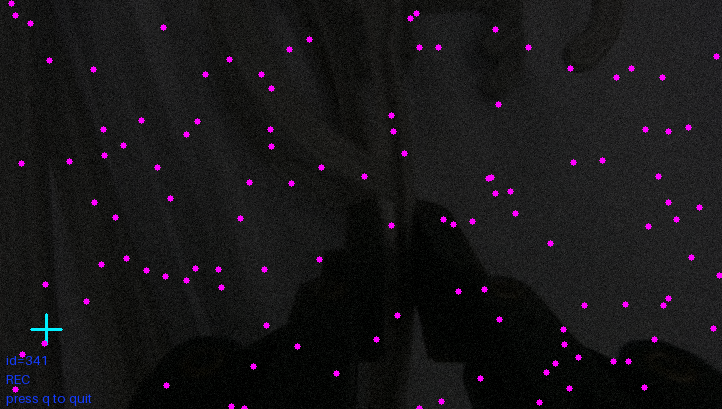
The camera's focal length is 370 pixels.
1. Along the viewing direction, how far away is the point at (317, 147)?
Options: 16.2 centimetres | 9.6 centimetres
9.6 centimetres
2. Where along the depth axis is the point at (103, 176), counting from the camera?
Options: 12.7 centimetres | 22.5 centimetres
12.7 centimetres
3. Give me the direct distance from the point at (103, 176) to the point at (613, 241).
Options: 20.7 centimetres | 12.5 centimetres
20.7 centimetres
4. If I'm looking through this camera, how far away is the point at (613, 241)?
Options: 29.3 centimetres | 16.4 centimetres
16.4 centimetres
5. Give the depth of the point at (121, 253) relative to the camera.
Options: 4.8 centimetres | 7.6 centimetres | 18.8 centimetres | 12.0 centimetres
12.0 centimetres
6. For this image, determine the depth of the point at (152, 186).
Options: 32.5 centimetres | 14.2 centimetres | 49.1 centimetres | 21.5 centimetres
14.2 centimetres
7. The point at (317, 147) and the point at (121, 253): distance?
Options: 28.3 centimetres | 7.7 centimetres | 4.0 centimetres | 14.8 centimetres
7.7 centimetres
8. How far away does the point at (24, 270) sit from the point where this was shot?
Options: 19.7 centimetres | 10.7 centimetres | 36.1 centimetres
10.7 centimetres
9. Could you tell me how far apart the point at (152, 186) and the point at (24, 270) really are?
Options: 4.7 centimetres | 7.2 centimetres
4.7 centimetres
